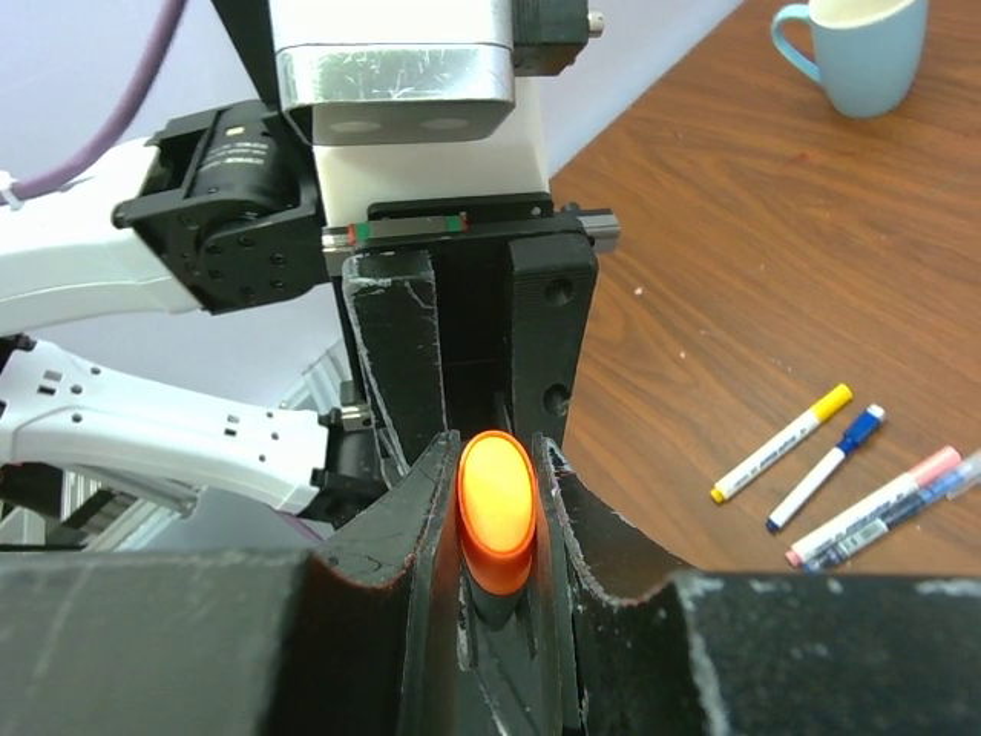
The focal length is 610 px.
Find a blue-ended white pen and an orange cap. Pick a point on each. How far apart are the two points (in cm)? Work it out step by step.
Blue-ended white pen: at (866, 422), depth ≈ 40.2 cm
Orange cap: at (495, 479), depth ≈ 11.7 cm
Gap in the image plane ≈ 24.6 cm
Depth gap = 40.2 − 11.7 = 28.5 cm
Straight-line distance = √(gap in the image plane² + depth gap²) = √(24.6² + 28.5²) = 37.6 cm
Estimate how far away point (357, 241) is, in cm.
14.3
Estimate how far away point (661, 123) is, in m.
0.654
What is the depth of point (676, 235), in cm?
57.1
